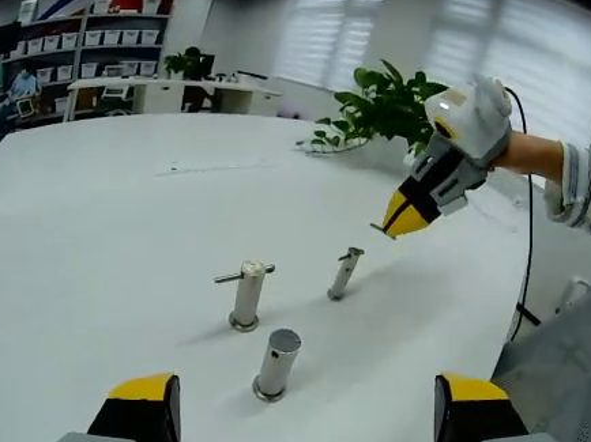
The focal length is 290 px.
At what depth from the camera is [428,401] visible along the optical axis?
20.5 cm

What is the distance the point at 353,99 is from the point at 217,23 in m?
5.041

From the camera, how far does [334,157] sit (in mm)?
869

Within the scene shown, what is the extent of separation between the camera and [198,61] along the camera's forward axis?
9.597 feet

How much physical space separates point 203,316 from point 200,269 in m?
0.065

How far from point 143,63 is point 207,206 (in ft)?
15.929

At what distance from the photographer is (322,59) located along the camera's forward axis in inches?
125.92

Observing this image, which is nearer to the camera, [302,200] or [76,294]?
[76,294]

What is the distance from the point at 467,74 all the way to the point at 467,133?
8.326ft

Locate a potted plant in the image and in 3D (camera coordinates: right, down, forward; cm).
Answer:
(381, 105), at (25.7, -35.7, 80.1)

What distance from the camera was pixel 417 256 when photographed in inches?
17.53

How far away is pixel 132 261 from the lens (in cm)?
27.6

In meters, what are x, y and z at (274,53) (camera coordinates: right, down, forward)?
(-0.328, -2.544, 3.830)

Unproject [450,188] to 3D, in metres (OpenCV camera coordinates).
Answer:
(0.156, -0.037, 0.263)

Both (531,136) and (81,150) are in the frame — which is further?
(81,150)

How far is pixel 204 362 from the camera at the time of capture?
200mm

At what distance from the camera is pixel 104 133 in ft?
2.099

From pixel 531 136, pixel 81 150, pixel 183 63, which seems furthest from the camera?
pixel 183 63
